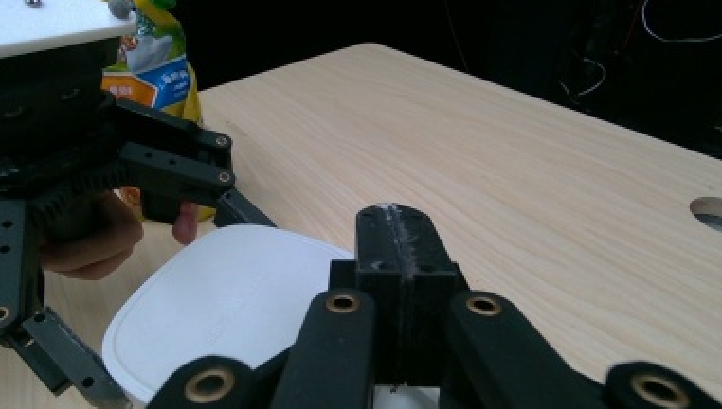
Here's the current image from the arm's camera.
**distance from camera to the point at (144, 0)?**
0.309m

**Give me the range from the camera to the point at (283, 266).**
0.135m

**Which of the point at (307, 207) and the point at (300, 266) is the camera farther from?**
the point at (307, 207)

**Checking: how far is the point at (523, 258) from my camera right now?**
0.299m

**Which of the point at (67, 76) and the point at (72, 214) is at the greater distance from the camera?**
the point at (72, 214)

